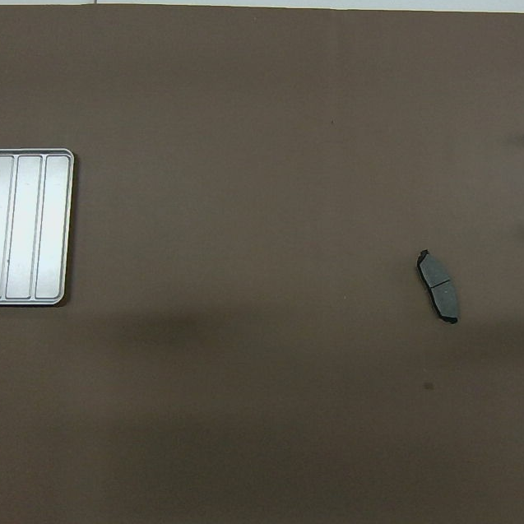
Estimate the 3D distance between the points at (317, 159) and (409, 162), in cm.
14.6
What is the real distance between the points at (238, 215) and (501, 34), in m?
0.52
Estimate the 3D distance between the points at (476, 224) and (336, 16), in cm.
41.1
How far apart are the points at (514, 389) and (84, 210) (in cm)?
71.4
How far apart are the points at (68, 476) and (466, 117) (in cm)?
80.9
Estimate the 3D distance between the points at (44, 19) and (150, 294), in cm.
49.0
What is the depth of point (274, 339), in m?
0.86
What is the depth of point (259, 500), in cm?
82.2
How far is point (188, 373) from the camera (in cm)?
84.9
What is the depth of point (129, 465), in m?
0.83
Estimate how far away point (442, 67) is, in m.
0.92
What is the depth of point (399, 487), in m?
0.83
